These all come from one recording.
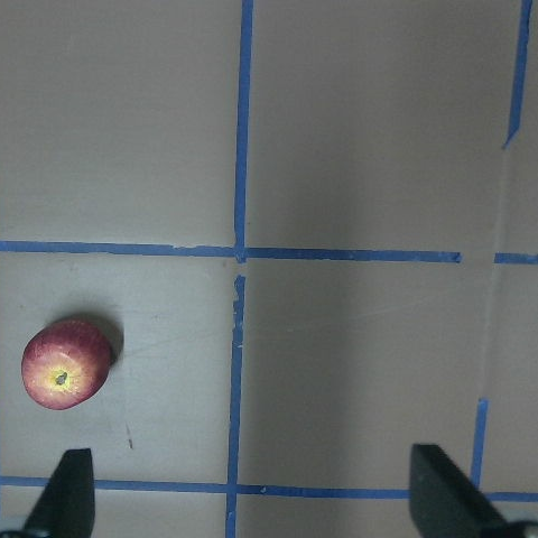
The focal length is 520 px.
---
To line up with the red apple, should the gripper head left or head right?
left

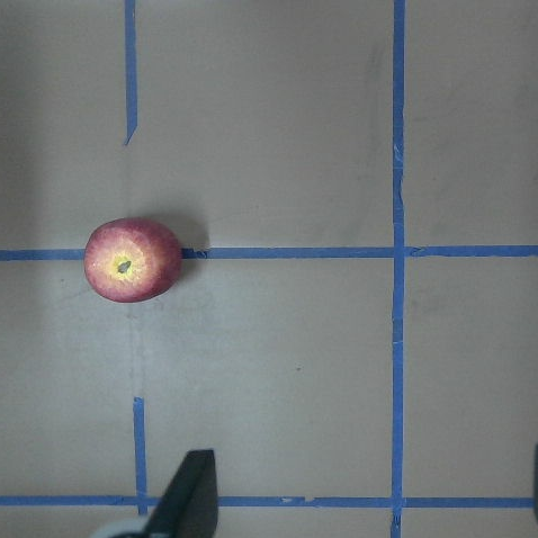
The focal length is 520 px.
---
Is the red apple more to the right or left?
left

